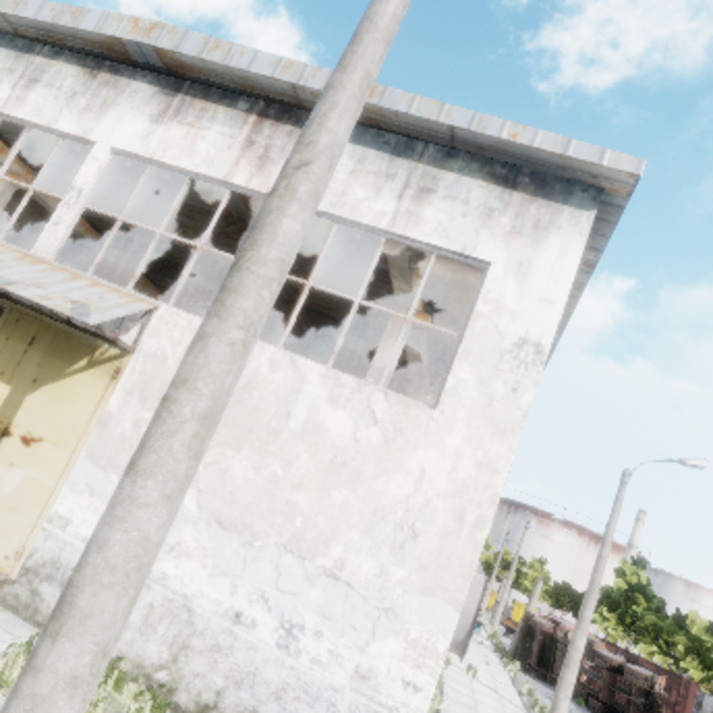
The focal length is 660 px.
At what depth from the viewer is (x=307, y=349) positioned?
34.3m

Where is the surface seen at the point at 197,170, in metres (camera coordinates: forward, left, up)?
(12.26, 3.07, 3.60)

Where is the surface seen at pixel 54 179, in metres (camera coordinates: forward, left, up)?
(23.21, 11.17, 6.59)

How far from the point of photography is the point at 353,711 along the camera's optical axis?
949cm

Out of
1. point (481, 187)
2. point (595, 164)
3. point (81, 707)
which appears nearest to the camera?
point (81, 707)

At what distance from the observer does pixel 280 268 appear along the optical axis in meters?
4.45

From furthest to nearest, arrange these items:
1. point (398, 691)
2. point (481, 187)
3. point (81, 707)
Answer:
point (481, 187) → point (398, 691) → point (81, 707)

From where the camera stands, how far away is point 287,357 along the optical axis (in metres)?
11.0

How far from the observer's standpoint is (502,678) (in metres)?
30.5

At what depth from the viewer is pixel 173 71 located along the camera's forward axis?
43.2ft

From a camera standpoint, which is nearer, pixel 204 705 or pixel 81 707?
pixel 81 707

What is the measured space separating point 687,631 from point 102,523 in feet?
186

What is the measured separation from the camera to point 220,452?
10688 mm

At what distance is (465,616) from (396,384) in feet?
55.0

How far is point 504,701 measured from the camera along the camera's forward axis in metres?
24.7

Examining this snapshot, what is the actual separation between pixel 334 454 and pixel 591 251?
6750 mm

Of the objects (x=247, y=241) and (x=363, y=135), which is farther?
(x=363, y=135)

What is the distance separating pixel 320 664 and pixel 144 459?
22.1ft

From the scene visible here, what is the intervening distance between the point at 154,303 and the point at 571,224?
721 centimetres

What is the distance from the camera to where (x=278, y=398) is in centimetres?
1082

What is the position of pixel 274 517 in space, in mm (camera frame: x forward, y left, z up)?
(10307, 1279, -2384)

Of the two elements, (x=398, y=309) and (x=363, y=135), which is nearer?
(x=363, y=135)

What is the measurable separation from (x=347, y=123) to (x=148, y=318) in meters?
7.67
